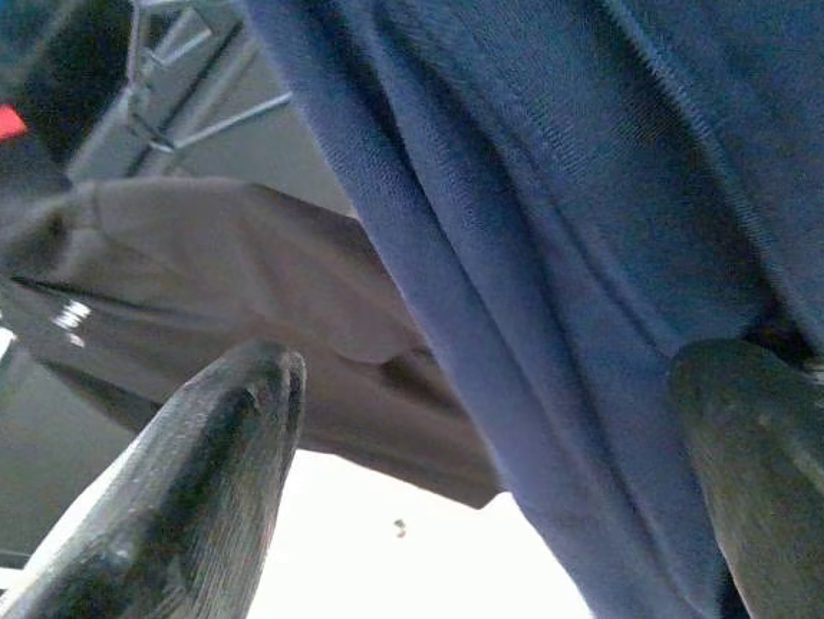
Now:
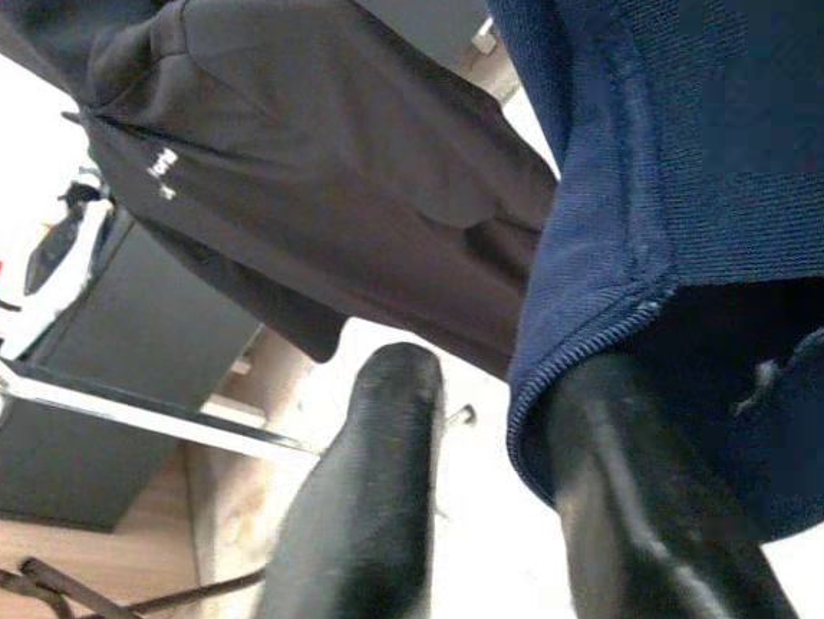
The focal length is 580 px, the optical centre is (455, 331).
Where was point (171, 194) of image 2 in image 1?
[83, 343]
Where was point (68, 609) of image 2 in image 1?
out of view
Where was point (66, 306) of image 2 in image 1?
out of view
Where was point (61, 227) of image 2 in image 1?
out of view
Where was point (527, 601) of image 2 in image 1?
out of view
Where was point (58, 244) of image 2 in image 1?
out of view
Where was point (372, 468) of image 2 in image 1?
on the gripper
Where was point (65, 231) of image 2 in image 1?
out of view
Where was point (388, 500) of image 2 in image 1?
on the gripper
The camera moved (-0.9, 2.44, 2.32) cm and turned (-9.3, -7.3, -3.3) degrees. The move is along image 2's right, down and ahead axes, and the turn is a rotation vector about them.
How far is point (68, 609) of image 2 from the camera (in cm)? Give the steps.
Match in image 1: out of view, so can't triangulate
Estimated depth: about 81.3 cm
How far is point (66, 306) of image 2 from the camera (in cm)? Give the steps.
Match in image 1: out of view, so can't triangulate
Estimated depth: about 106.4 cm
